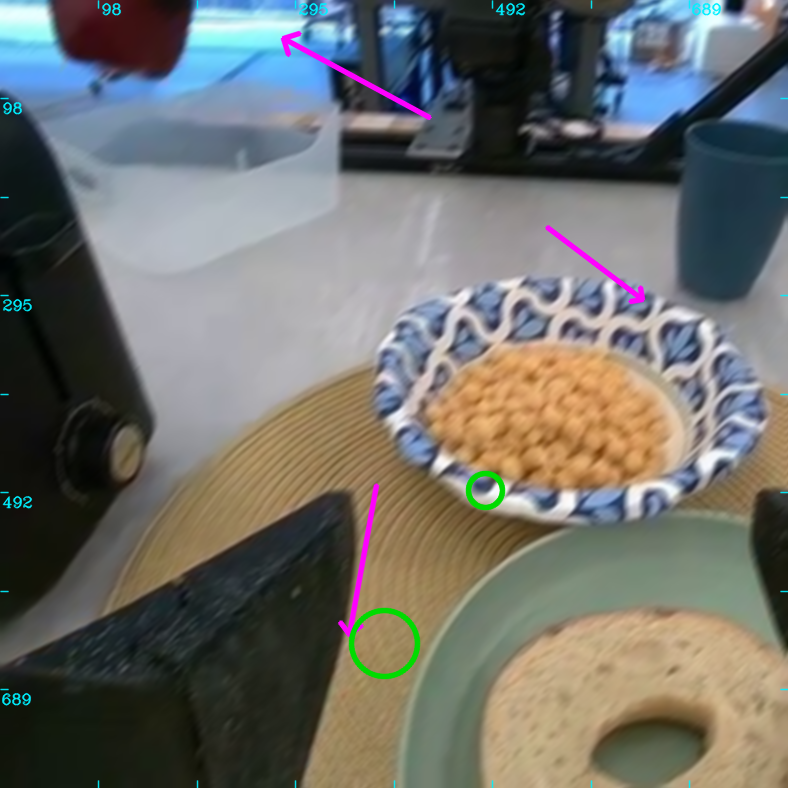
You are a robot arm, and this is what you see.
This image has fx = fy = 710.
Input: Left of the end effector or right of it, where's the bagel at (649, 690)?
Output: right
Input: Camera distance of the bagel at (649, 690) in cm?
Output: approximately 23.6 centimetres
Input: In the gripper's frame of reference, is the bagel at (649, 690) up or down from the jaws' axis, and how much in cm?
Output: down 11.6 centimetres
